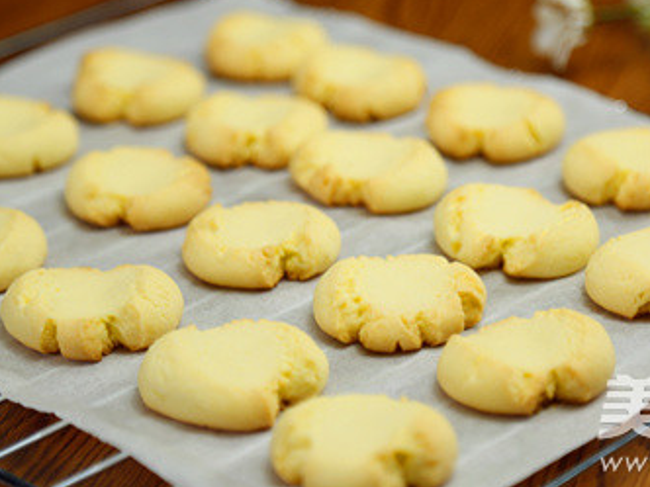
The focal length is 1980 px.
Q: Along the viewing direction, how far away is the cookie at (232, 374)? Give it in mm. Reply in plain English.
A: The distance from the camera to the cookie at (232, 374) comes out to 441 millimeters.
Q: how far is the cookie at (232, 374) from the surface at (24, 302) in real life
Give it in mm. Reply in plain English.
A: The straight-line distance between the surface at (24, 302) and the cookie at (232, 374) is 60 millimeters.
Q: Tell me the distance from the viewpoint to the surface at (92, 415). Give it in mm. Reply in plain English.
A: The z-distance from the camera to the surface at (92, 415) is 446 millimeters.
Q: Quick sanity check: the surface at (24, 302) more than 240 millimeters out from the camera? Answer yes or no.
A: Yes.
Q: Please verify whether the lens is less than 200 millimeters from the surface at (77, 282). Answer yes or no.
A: No.
